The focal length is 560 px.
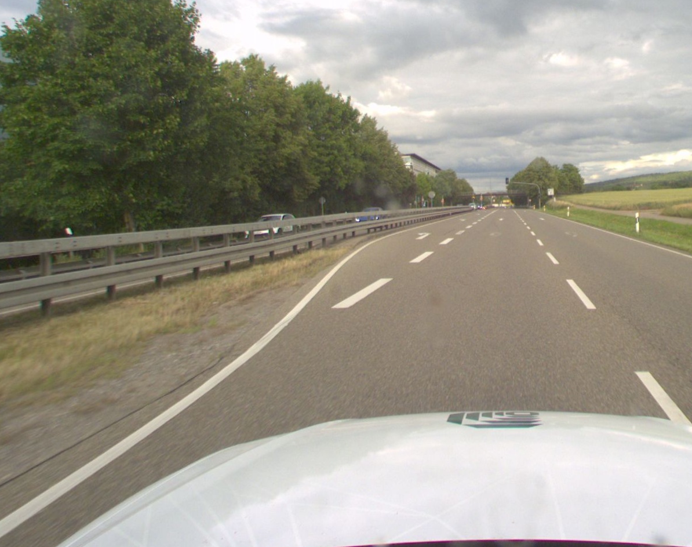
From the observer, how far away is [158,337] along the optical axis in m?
7.62

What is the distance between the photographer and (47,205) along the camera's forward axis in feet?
92.0

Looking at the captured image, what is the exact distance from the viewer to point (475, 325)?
22.5 feet

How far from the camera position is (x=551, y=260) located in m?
13.7

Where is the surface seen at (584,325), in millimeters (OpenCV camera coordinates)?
(2874, 662, 6450)

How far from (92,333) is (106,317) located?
1.01 m

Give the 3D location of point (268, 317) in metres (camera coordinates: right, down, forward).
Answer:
(-0.95, 0.56, 8.26)

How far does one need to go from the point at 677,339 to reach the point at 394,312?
3.79 metres

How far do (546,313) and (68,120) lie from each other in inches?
958

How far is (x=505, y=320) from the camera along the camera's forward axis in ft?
23.1

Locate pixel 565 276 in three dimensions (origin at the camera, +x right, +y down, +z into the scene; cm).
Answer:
(437, 11, 1063)

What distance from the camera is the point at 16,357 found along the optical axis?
22.8 feet

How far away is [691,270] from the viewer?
10545 mm

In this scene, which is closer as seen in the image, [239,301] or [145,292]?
[239,301]

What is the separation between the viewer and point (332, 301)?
9.33m

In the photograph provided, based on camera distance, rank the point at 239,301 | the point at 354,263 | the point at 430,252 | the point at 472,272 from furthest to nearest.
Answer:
1. the point at 430,252
2. the point at 354,263
3. the point at 472,272
4. the point at 239,301

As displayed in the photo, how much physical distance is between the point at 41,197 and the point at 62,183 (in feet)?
7.22

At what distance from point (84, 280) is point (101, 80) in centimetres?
1910

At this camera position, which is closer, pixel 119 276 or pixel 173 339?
pixel 173 339

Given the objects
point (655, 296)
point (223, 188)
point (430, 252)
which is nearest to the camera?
point (655, 296)

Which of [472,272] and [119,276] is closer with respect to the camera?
[119,276]

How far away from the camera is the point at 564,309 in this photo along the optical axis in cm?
746

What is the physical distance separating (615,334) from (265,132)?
38.9 meters
